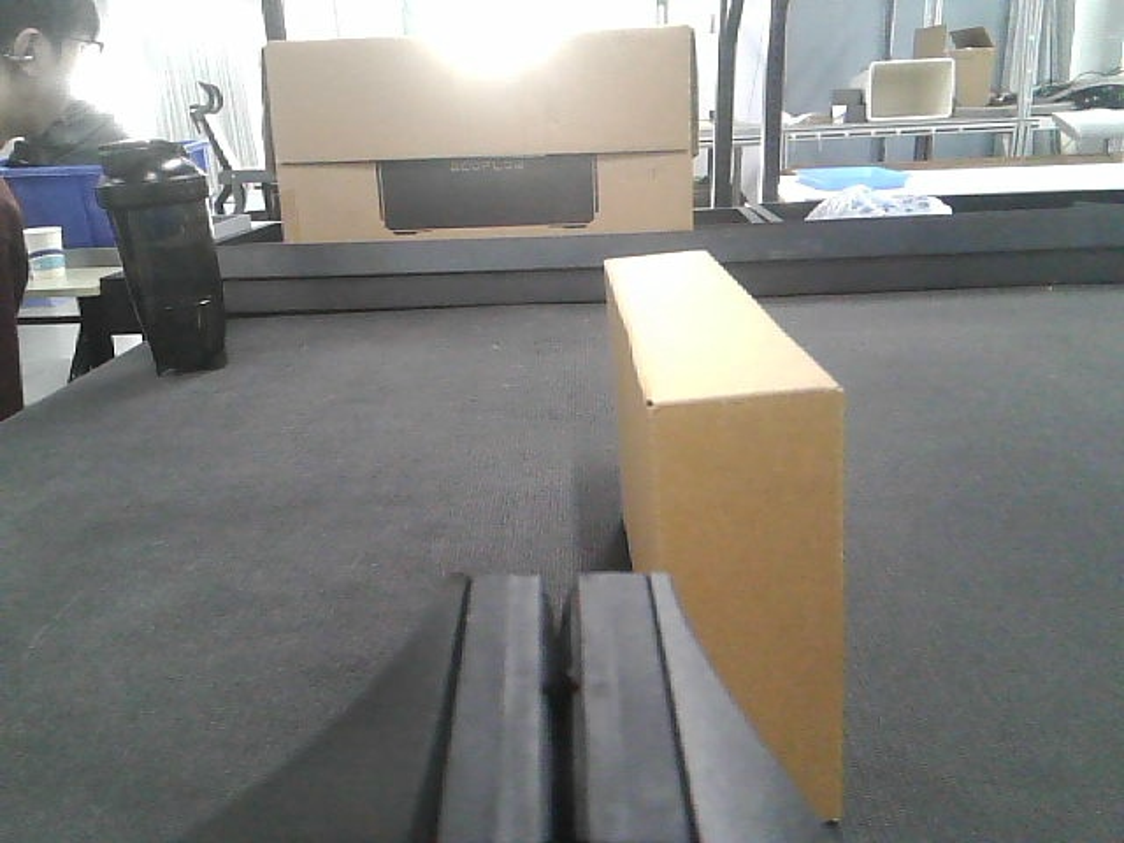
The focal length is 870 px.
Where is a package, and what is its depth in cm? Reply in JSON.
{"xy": [396, 141], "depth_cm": 96.5}
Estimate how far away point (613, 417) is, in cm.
64.4
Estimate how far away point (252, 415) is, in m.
0.699
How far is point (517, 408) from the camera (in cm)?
67.4
